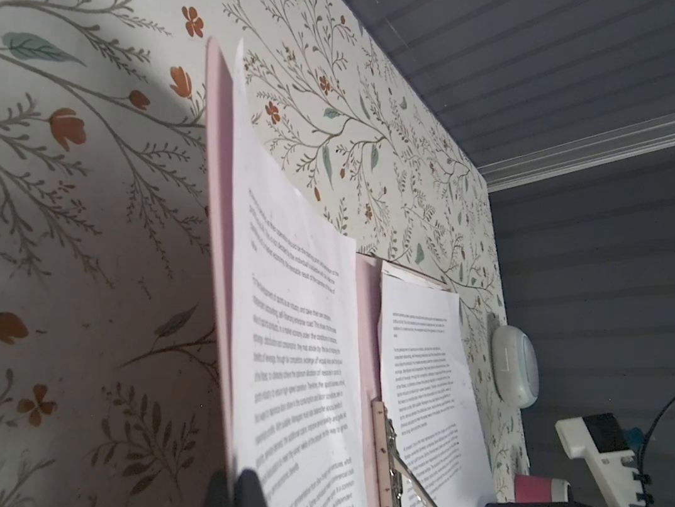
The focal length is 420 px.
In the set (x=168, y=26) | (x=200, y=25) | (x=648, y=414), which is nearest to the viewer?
(x=168, y=26)

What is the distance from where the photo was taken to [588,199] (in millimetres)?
857

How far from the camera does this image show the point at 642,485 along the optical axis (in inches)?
17.67

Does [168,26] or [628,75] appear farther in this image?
[628,75]

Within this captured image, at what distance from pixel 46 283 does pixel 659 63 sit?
766 mm

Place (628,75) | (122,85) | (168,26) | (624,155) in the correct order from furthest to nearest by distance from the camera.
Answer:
(624,155)
(628,75)
(168,26)
(122,85)

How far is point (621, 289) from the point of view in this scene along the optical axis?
2.664 feet

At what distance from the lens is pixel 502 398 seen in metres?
0.667

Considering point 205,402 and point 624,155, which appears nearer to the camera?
point 205,402

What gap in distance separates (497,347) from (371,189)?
1.217 feet

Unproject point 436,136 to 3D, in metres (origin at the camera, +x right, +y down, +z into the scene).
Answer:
(0.124, -0.148, 0.624)

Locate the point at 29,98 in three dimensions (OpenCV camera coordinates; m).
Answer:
(-0.113, -0.054, 0.134)

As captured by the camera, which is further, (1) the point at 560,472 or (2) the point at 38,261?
(1) the point at 560,472

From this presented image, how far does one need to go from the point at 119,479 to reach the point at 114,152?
0.122m

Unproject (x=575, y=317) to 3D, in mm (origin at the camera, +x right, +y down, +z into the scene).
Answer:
(381, 100, 833)

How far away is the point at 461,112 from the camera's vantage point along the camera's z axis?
719 mm

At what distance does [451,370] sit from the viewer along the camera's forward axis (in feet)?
1.592

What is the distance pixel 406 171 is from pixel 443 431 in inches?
9.66

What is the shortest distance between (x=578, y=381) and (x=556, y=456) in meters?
0.120

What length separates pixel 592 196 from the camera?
85.5cm

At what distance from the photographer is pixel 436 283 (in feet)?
1.685

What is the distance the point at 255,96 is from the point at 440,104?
491mm

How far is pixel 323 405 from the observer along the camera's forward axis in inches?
9.17
